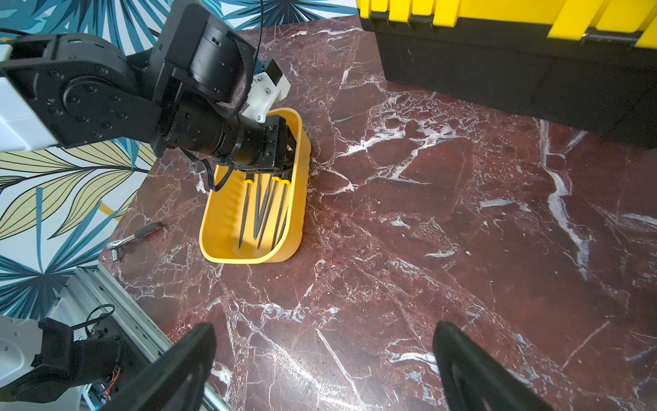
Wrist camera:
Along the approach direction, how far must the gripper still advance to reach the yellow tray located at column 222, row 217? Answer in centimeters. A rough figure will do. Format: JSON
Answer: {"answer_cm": 29}
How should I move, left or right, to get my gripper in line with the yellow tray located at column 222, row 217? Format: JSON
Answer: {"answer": "left"}
